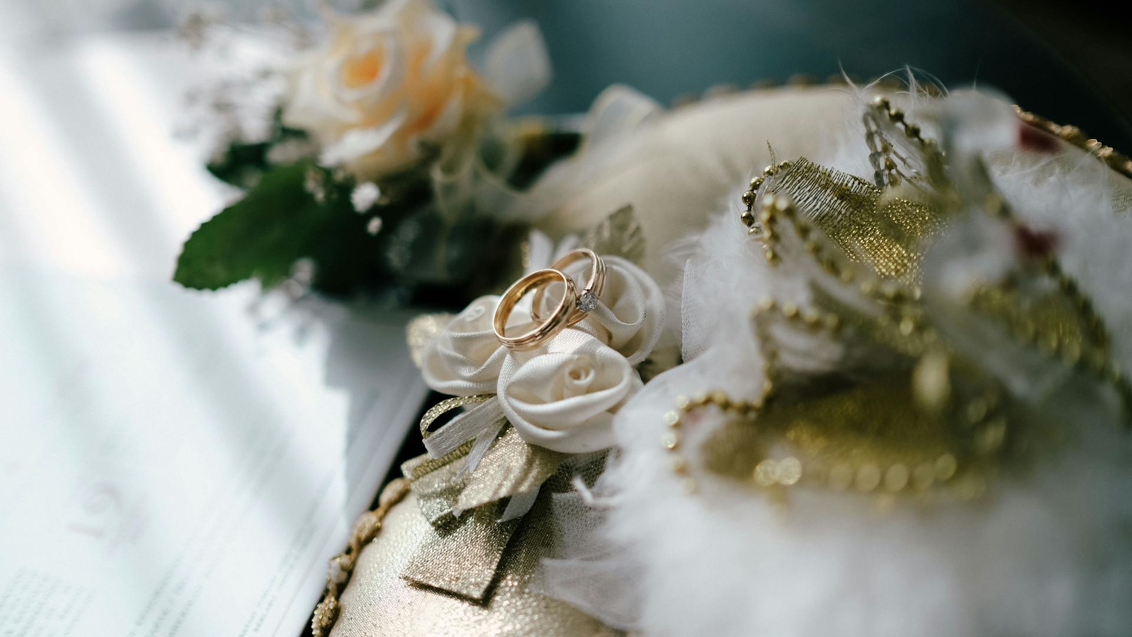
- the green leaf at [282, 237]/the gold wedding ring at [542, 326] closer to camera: gold wedding ring
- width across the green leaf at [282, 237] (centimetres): 3
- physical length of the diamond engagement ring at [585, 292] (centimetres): 2
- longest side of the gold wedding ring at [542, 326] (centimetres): 2
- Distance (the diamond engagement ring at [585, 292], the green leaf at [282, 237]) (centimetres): 11
